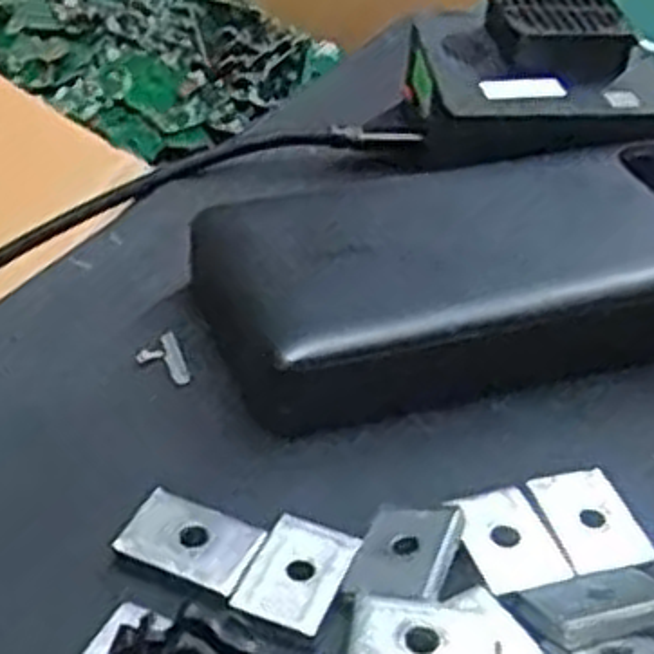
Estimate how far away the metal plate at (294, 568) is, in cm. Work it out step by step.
Opposite edges: (317, 524), (270, 622)
Real size ≈ 2.3 cm
Apparent size = √((317 - 270)² + (622 - 524)²) = 109 px
Focal length ≈ 1200 px
Distance = focal length × real size / apparent size = 1200 × 2.3 / 109 = 25.3 cm
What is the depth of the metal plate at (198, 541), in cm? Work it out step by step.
Opposite edges: (132, 517), (248, 566)
Real size ≈ 2.7 cm
Apparent size = √((248 - 132)² + (566 - 517)²) = 126 px
Distance = focal length × real size / apparent size = 1200 × 2.7 / 126 = 25.7 cm
